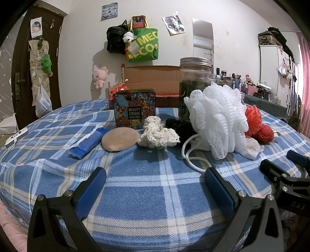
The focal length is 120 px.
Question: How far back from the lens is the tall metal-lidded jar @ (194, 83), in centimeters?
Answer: 17.1 centimeters

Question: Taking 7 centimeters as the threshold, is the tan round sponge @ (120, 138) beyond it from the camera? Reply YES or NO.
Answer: YES

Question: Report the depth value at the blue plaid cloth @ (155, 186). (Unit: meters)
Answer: 0.099 meters

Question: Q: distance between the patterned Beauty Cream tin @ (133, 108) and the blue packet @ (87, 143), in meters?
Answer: 0.090 meters

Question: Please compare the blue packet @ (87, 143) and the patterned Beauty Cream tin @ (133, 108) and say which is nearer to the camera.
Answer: The blue packet

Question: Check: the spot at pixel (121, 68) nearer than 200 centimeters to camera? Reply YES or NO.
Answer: YES

